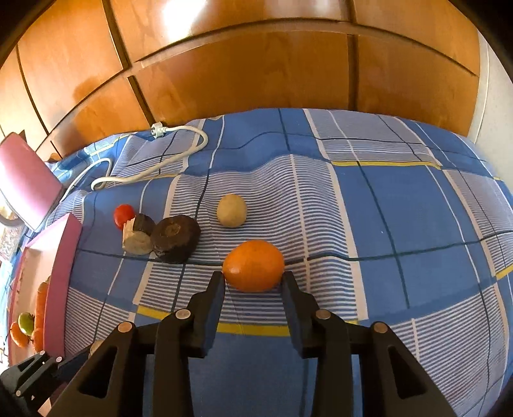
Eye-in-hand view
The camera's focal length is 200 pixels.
<question>If the photo were rotated 180 degrees, would the orange at (253, 265) be to the left or right of the red tomato at (124, 216)?</question>
<answer>left</answer>
<question>Placing a thin print of this photo face up on a lightbox and looking down, which side would the red tomato at (124, 216) appear on: left or right?</question>
<answer>left</answer>
<question>When rendering a z-buffer whose values increase with distance from the camera, which has the larger value, the orange at (253, 265) or the red tomato at (124, 216)?</question>
<answer>the red tomato</answer>
